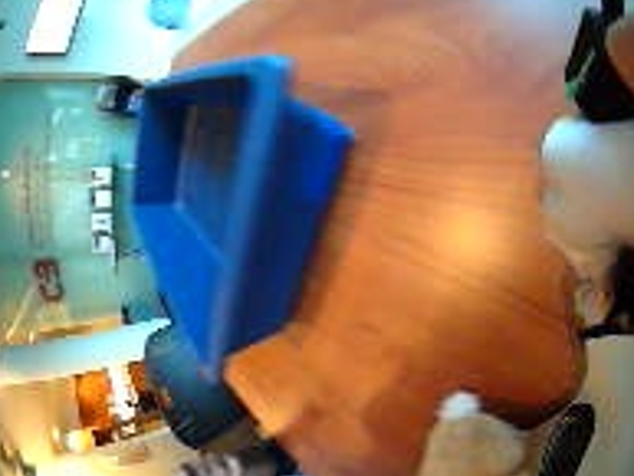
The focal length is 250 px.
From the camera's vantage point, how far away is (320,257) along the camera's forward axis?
8.73 inches

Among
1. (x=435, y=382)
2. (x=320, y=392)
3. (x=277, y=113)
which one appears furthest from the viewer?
(x=320, y=392)

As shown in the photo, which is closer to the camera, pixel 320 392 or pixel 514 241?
pixel 514 241

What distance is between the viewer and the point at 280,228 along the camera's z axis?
0.17 m

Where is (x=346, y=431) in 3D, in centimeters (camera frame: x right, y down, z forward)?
(3.3, 20.0, 21.6)

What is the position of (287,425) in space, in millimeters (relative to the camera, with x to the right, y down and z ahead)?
(-37, 251, 282)

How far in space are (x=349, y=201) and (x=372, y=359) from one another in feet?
0.43

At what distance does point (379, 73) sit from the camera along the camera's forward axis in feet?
0.54

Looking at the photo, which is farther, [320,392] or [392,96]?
[320,392]

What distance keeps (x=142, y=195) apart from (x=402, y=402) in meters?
0.52

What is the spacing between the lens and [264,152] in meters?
0.12

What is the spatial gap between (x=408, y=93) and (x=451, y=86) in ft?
0.10

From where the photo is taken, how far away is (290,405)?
0.27 metres

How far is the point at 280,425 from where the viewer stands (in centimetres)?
29.2

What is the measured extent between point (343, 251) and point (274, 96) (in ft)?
0.43

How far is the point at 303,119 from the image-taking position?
147mm

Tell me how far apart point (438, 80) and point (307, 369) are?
28.2 centimetres

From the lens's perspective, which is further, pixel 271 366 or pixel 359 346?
pixel 271 366

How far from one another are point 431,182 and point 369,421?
8.40 inches

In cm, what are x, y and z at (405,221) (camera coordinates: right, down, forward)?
(6.1, -1.1, 16.7)

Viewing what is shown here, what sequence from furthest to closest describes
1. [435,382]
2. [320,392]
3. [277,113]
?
[320,392], [435,382], [277,113]

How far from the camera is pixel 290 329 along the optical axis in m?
0.26

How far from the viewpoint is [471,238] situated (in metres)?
0.14
